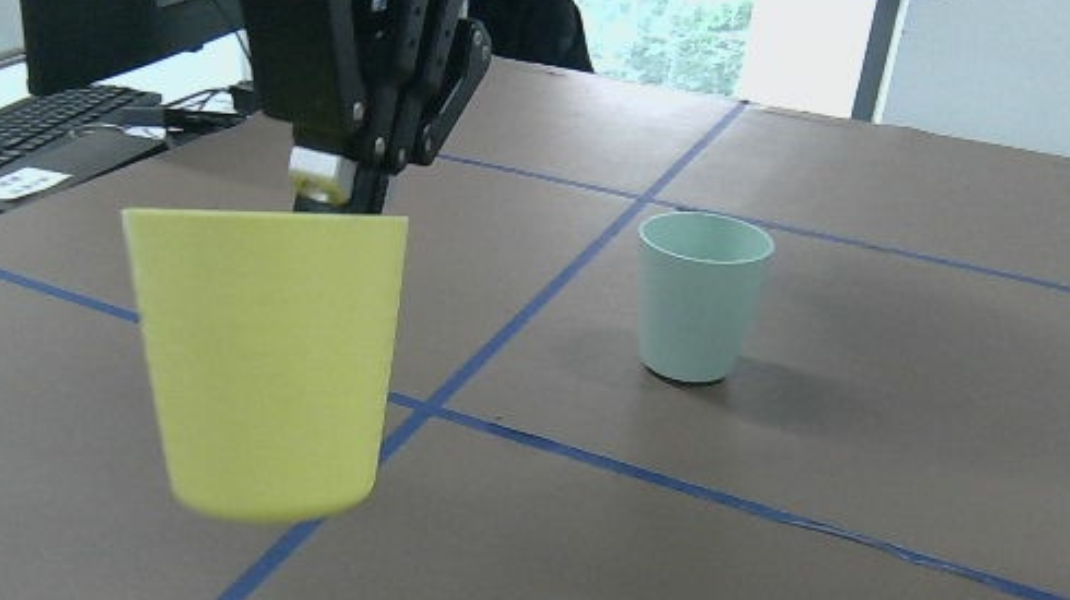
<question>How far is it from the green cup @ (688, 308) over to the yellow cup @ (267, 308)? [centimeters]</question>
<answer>35.6</answer>
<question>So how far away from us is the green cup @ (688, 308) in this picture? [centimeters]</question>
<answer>59.4</answer>
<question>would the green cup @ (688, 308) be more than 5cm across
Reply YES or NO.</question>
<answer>YES.</answer>
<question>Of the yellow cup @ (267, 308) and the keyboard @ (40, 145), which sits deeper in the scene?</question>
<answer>keyboard</answer>
